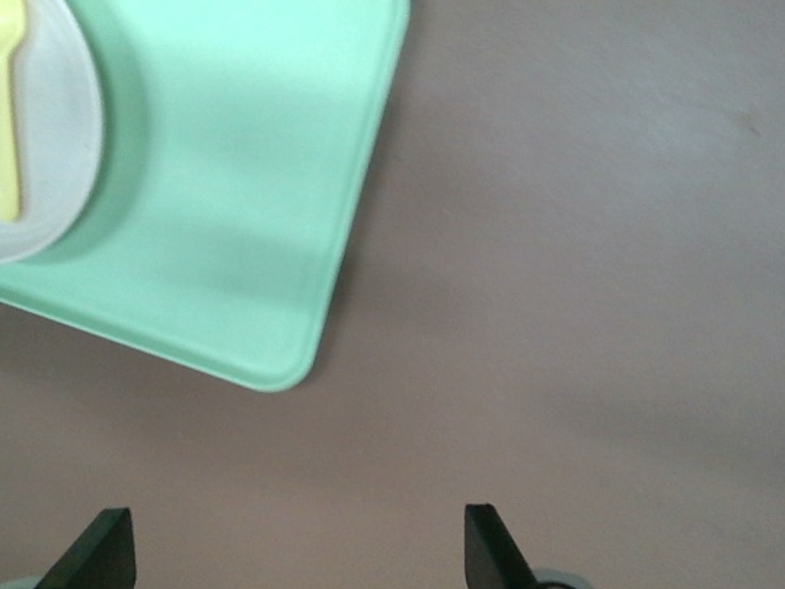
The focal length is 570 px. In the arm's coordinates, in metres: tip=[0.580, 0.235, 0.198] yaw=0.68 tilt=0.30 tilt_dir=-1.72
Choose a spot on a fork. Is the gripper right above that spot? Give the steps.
Fork: at (8, 26)
Going straight down, the gripper lands at: (387, 309)
Error right in the image ~ -0.221 m
Error up in the image ~ 0.164 m
Image right, in the arm's axes = (cos(yaw), sin(yaw)) = (cos(0.68), sin(0.68)) = (0.778, 0.629)
Image up, in the arm's axes = (-sin(yaw), cos(yaw)) = (-0.629, 0.778)
Move = error right * image right + error up * image up = -0.221 * (0.778, 0.629) + 0.164 * (-0.629, 0.778) = (-0.275, -0.011) m
Target = tip + move = (0.580, 0.235) + (-0.275, -0.011) = (0.305, 0.224) m
Length of the move = sqrt((-0.275)**2 + (-0.011)**2) = 0.275 m
Lined up (within 0.02 m)? 0.275 >= 0.02, so no
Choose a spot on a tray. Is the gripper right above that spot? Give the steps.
Tray: at (243, 67)
Going straight down, the gripper lands at: (387, 309)
Error right in the image ~ -0.082 m
Error up in the image ~ 0.138 m
Image right, in the arm's axes = (cos(yaw), sin(yaw)) = (cos(0.68), sin(0.68)) = (0.778, 0.629)
Image up, in the arm's axes = (-sin(yaw), cos(yaw)) = (-0.629, 0.778)
Move = error right * image right + error up * image up = -0.082 * (0.778, 0.629) + 0.138 * (-0.629, 0.778) = (-0.151, 0.056) m
Target = tip + move = (0.580, 0.235) + (-0.151, 0.056) = (0.429, 0.291) m
Length of the move = sqrt((-0.151)**2 + 0.056**2) = 0.161 m
Lined up (within 0.02 m)? 0.161 >= 0.02, so no
